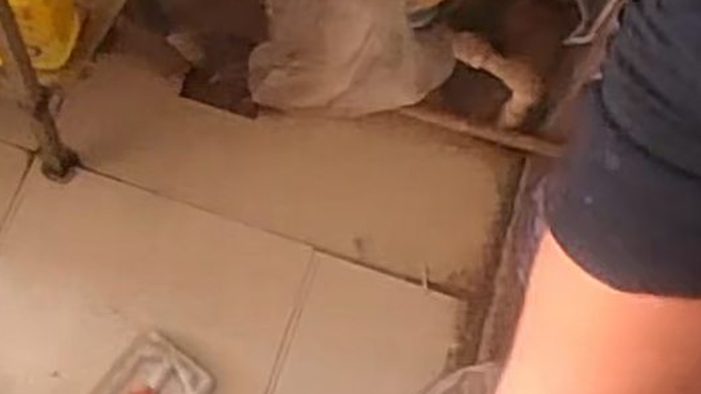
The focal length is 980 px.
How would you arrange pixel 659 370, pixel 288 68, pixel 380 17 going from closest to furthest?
pixel 659 370
pixel 380 17
pixel 288 68

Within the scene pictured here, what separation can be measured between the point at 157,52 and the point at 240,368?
0.48 meters

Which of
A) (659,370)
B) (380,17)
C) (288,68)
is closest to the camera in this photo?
(659,370)

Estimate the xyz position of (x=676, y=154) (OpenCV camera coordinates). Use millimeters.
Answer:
(107, -14, 336)

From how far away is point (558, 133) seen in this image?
4.544 ft

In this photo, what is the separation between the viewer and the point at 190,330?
4.354 feet

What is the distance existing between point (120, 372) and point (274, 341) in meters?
0.21

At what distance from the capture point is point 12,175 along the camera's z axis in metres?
1.38

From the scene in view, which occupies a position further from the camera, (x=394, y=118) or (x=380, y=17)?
(x=394, y=118)

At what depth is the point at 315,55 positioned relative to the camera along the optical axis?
1.40 m

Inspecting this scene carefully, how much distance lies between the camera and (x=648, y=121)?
33.9 centimetres

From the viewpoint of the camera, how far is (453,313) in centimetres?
137.2

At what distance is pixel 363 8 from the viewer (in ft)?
4.11

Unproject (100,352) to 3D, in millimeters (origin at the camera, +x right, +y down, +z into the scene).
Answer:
(-334, 208, 1301)

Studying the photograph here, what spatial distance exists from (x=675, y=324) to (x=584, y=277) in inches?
1.32

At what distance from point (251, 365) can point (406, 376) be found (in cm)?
20.8

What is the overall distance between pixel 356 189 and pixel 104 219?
365mm

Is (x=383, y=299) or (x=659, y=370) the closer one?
(x=659, y=370)

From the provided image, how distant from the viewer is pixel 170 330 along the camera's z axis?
4.345 ft

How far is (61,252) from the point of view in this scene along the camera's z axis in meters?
1.35

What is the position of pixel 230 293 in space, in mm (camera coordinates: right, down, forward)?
(-165, 133, 1352)

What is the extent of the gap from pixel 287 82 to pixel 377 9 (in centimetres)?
22.2
